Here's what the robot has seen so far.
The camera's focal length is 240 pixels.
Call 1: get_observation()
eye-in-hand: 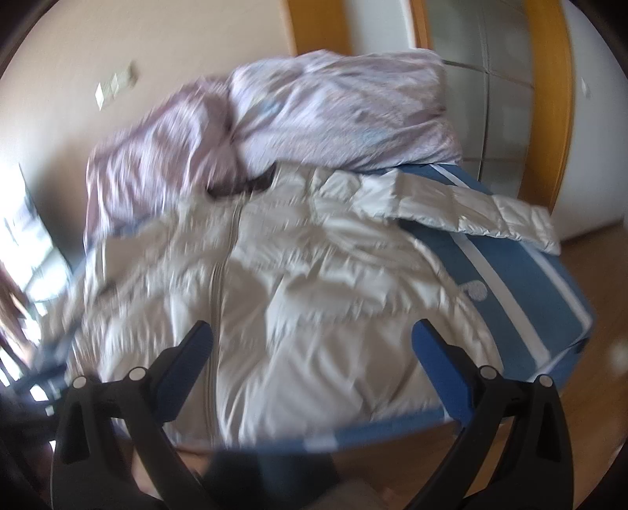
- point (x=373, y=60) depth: 438 mm
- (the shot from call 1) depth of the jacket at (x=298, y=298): 232 mm
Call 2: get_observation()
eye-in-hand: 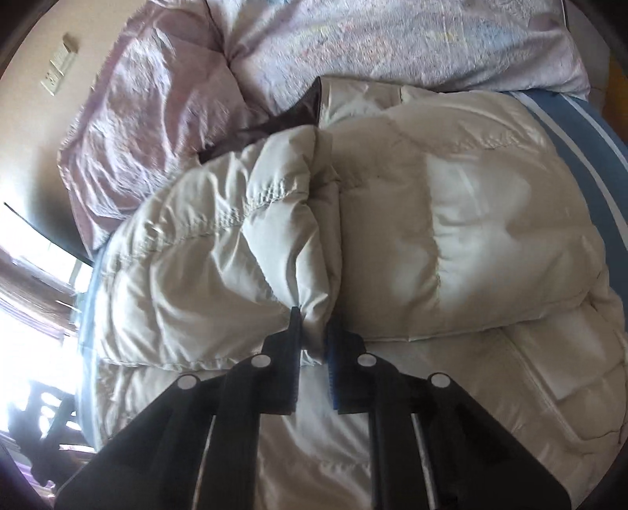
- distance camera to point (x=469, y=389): 77 mm
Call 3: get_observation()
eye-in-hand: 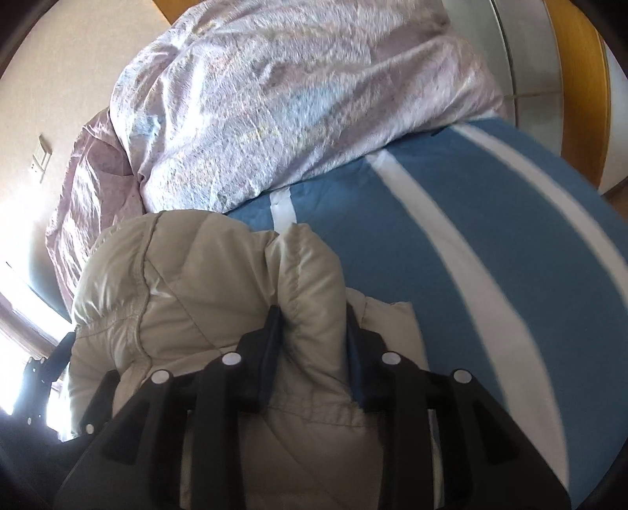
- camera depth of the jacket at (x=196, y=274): 119 mm
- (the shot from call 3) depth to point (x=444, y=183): 196 mm
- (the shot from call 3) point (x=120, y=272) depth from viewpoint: 115 mm
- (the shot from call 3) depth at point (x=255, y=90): 215 mm
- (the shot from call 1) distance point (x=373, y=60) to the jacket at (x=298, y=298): 589 mm
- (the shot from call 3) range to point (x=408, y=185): 215 mm
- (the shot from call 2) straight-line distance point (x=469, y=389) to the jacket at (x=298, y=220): 112 mm
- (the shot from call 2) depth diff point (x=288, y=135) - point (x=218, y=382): 56 mm
